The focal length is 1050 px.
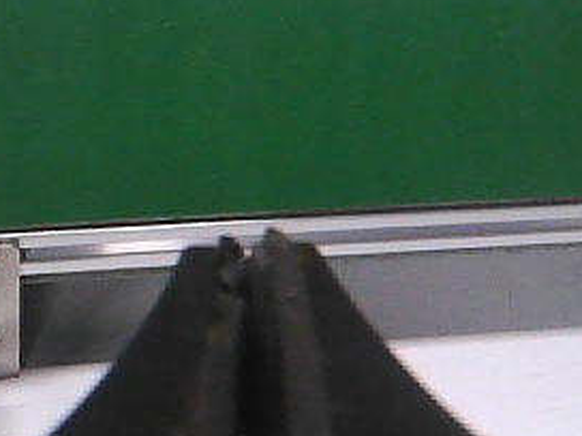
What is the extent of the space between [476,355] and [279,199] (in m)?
0.110

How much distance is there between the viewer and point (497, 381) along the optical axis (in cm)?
41.3

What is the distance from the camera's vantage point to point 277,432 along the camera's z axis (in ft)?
0.292

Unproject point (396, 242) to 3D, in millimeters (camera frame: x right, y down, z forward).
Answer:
(37, 8, 378)

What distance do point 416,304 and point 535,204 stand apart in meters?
0.075

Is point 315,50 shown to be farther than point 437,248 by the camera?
Yes

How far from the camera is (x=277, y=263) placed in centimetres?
10.9

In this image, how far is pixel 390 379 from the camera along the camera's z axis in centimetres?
8.6

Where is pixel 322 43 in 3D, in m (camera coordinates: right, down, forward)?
(0.013, -0.072, 0.429)

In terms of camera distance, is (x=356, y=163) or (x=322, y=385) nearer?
(x=322, y=385)

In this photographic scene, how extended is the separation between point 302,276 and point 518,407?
1.039ft

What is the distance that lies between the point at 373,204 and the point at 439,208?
0.024m

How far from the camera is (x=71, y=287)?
408 millimetres

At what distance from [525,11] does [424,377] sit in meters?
0.169

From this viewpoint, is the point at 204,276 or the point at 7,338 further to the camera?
the point at 7,338

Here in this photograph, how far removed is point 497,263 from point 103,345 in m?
0.168

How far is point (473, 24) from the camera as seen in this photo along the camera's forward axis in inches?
17.75

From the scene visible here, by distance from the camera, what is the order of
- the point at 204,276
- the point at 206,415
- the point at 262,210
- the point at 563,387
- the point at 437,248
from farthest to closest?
the point at 563,387
the point at 437,248
the point at 262,210
the point at 204,276
the point at 206,415

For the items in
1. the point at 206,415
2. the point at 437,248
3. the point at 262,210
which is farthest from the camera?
the point at 437,248

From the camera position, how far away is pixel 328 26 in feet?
1.436

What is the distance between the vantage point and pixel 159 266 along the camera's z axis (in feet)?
1.182

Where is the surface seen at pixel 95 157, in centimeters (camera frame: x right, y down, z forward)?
(-6.9, -2.1, 36.6)

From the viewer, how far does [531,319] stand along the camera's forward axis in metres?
0.435
